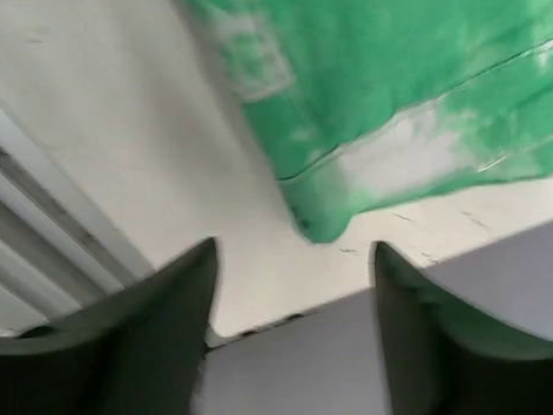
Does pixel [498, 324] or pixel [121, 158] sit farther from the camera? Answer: pixel [121, 158]
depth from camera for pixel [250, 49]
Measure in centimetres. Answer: 13.2
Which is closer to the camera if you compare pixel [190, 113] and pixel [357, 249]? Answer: pixel [190, 113]
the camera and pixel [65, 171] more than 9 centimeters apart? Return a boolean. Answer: True
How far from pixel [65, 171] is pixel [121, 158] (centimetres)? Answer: 2.1
